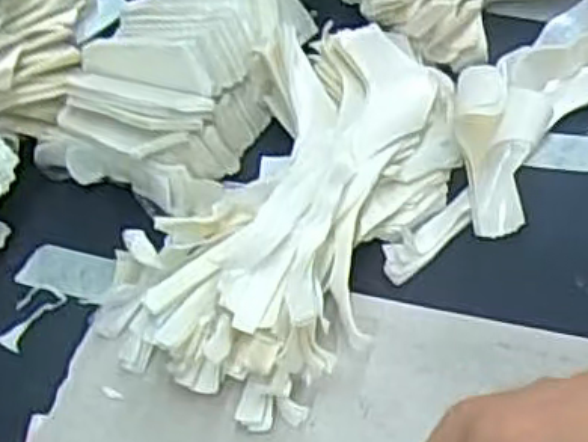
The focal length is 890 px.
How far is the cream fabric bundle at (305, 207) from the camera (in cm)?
42.5
